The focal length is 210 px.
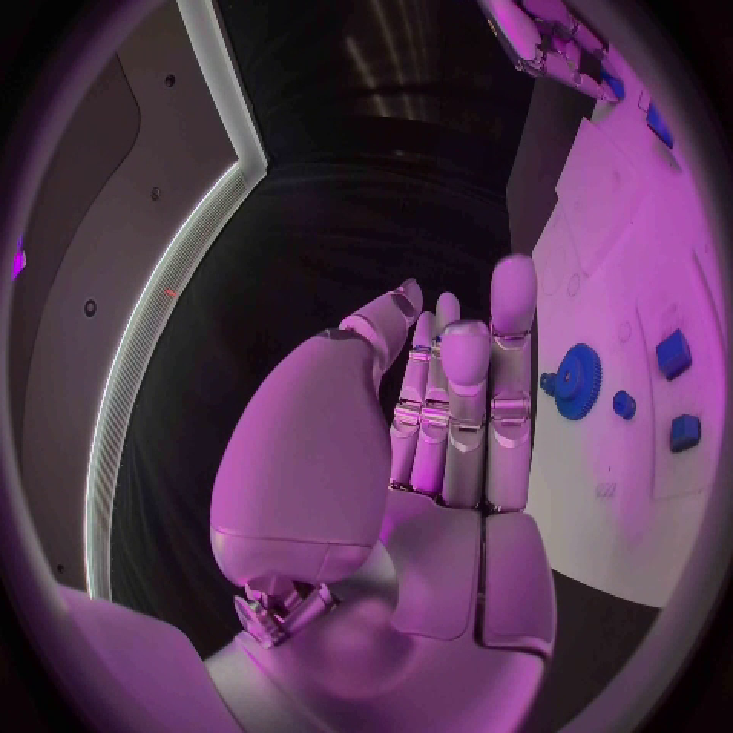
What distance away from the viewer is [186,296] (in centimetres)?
108.9

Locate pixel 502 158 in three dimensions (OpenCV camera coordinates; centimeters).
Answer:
(68.1, -84.4, 71.5)

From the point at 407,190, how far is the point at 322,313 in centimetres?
68.4

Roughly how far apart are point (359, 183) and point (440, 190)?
0.45m

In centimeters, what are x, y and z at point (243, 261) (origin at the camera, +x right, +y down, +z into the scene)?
(-71.5, -48.7, 102.9)

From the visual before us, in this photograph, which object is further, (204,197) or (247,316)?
(204,197)

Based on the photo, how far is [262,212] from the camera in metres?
1.18

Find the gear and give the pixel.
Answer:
[575, 381]

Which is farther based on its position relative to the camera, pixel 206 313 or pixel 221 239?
pixel 221 239

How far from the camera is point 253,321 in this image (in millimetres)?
837

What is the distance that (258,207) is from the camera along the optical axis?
1.24 m

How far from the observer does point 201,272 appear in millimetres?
1143

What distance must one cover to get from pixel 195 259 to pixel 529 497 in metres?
1.97

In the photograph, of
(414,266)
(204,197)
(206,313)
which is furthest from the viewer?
(204,197)

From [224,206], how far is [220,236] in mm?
320

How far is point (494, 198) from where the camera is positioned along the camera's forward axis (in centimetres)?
81.1

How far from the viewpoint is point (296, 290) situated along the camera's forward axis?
32.59 inches

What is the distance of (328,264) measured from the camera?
0.83m
